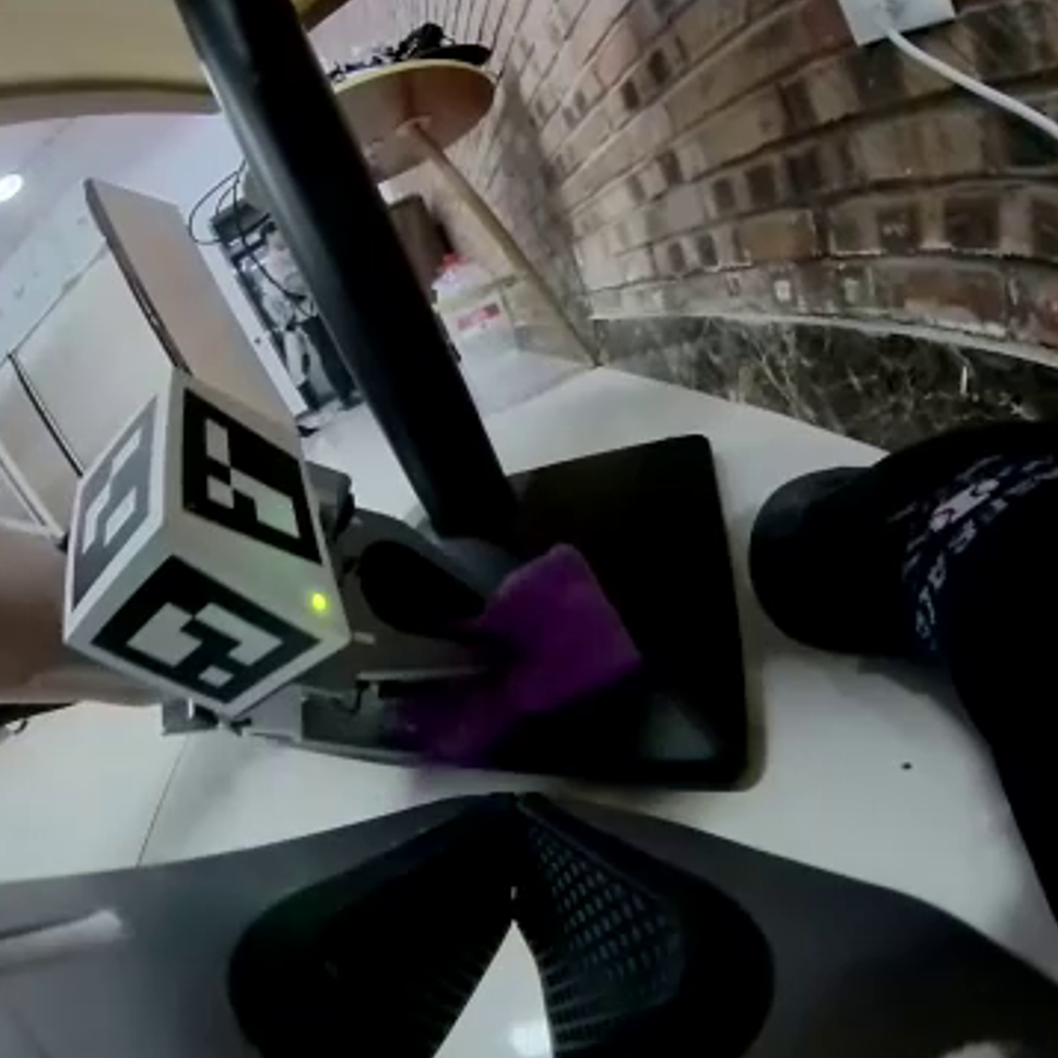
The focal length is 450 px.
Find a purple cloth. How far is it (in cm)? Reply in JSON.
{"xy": [557, 630], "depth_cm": 22.6}
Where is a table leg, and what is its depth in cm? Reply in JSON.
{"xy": [450, 178], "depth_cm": 78.6}
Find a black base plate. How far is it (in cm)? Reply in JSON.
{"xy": [639, 509], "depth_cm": 36.7}
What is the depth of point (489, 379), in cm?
148.1
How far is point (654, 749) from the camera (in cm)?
21.3
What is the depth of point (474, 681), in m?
0.236
